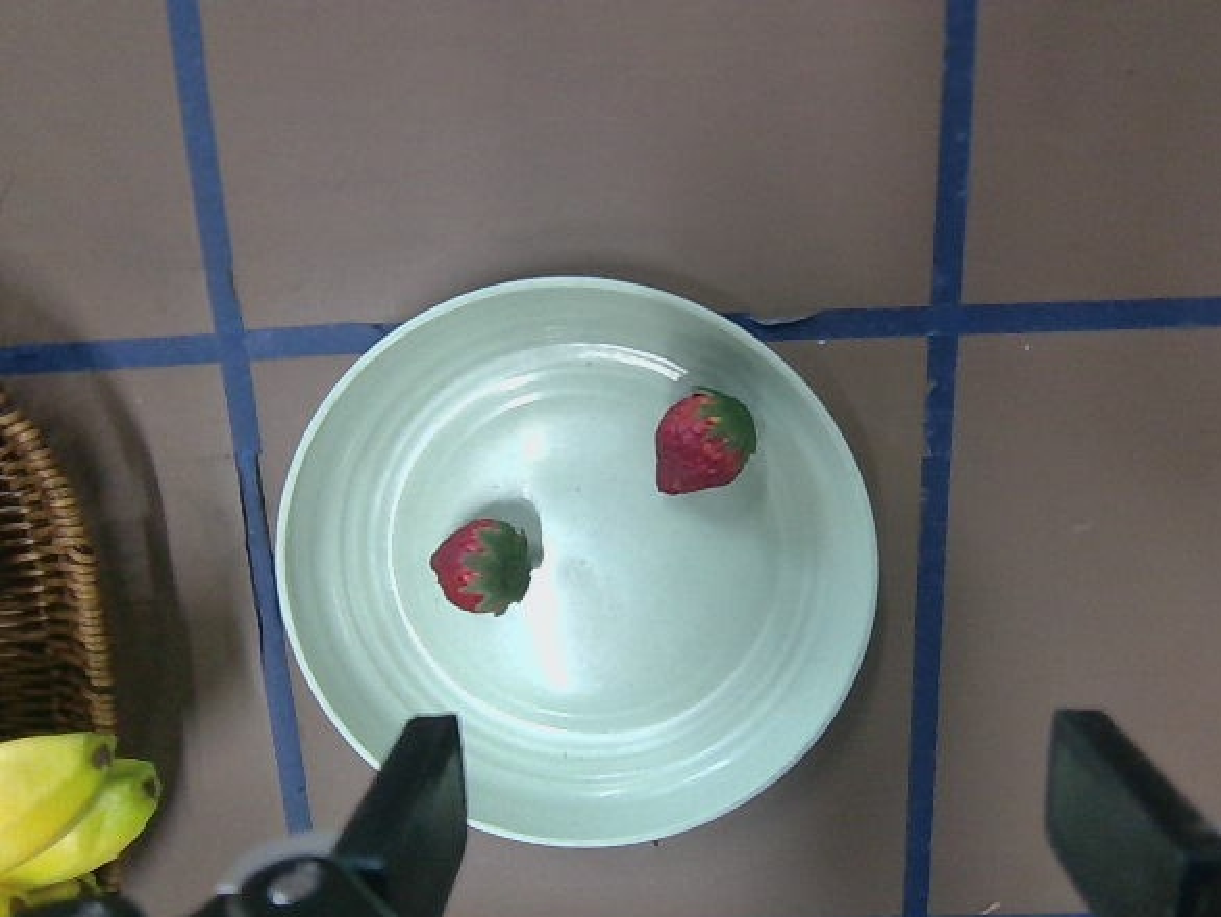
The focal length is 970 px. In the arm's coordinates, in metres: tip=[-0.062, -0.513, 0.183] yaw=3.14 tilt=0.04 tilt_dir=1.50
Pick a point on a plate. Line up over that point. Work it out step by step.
Plate: pixel (678, 655)
Spot straight below the gripper: (730, 486)
Error right in the image ≈ -0.019 m
Error up in the image ≈ -0.062 m
Image right, in the arm's axes = (cos(yaw), sin(yaw)) = (cos(3.14), sin(3.14)) = (-1.000, 0.002)
Image up, in the arm's axes = (-sin(yaw), cos(yaw)) = (-0.002, -1.000)
Move = error right × image right + error up × image up = -0.019 × (-1.000, 0.002) + (-0.062) × (-0.002, -1.000) = (0.019, 0.062) m
Target = tip + move = (-0.062, -0.513) + (0.019, 0.062) = (-0.043, -0.451) m
Length of the move = √(0.019² + 0.062²) = 0.065 m
Lined up already (within 0.02 m)? 0.065 ≥ 0.02, so no
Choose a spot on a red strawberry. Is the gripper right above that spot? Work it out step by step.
Red strawberry: pixel (705, 432)
Spot straight below the gripper: (730, 486)
Error right in the image ≈ -0.008 m
Error up in the image ≈ 0.023 m
Image right, in the arm's axes = (cos(yaw), sin(yaw)) = (cos(3.14), sin(3.14)) = (-1.000, 0.002)
Image up, in the arm's axes = (-sin(yaw), cos(yaw)) = (-0.002, -1.000)
Move = error right × image right + error up × image up = -0.008 × (-1.000, 0.002) + 0.023 × (-0.002, -1.000) = (0.008, -0.023) m
Target = tip + move = (-0.062, -0.513) + (0.008, -0.023) = (-0.054, -0.536) m
Length of the move = √(0.008² + (-0.023)²) = 0.024 m
Lined up (within 0.02 m)? 0.024 ≥ 0.02, so no
